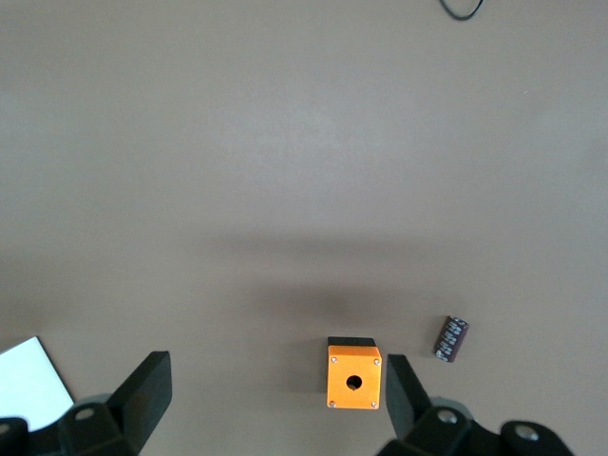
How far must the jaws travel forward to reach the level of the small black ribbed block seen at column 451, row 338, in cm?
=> around 35.3 cm
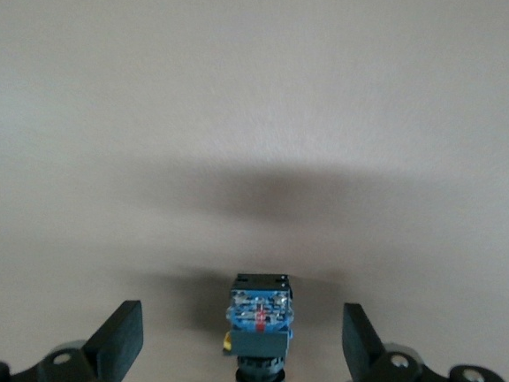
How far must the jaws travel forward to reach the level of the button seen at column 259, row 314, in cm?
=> around 1.3 cm
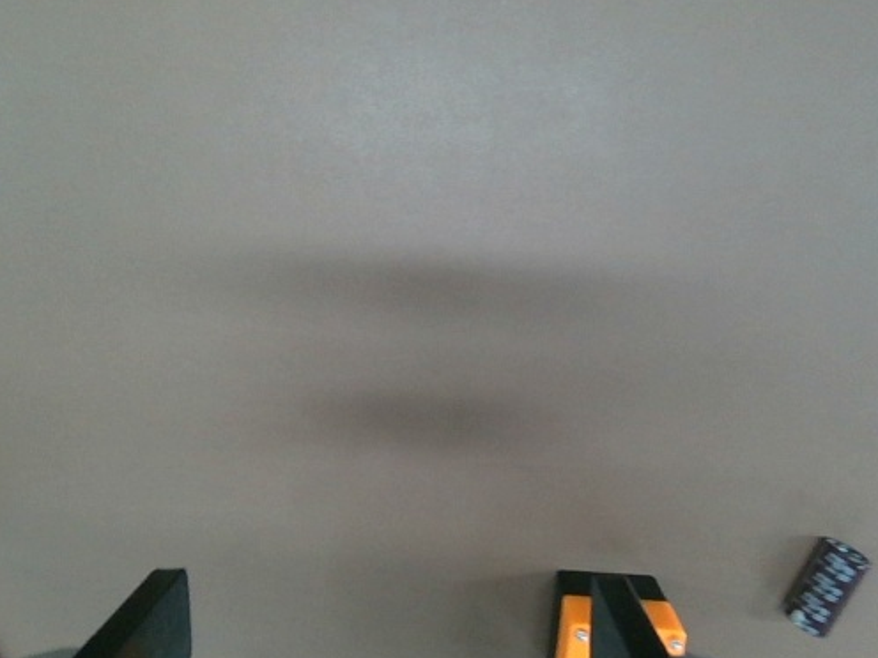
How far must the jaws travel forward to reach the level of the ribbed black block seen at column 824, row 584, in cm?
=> around 27.8 cm
